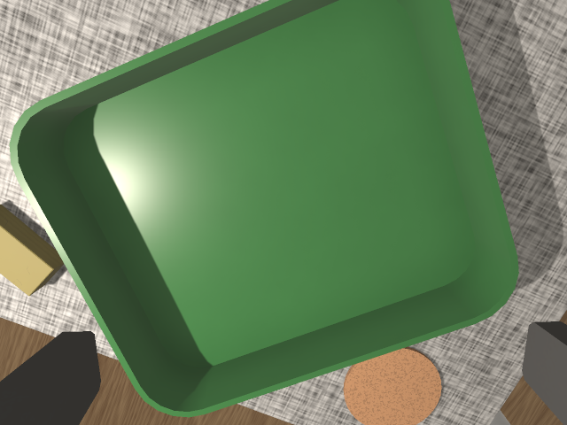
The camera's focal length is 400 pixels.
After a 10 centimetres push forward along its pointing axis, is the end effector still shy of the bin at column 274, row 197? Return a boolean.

True

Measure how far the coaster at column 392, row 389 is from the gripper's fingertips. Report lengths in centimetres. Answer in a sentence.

Distance from the claw tips to the coaster at column 392, row 389 is estimated at 31.5 centimetres.

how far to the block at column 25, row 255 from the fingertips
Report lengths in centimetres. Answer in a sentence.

The straight-line distance between the gripper tips and the block at column 25, row 255 is 30.7 centimetres.

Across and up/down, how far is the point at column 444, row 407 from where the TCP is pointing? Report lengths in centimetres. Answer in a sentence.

In the plane perpendicular to the gripper's axis, the tool must move to align with the point at column 444, row 407 by 14.9 centimetres right and 21.4 centimetres down.

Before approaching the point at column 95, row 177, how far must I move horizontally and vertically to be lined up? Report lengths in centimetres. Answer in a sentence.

In the wrist camera view, aligning the jaws with the point at column 95, row 177 takes a move of 15.2 centimetres left and 0.4 centimetres up.

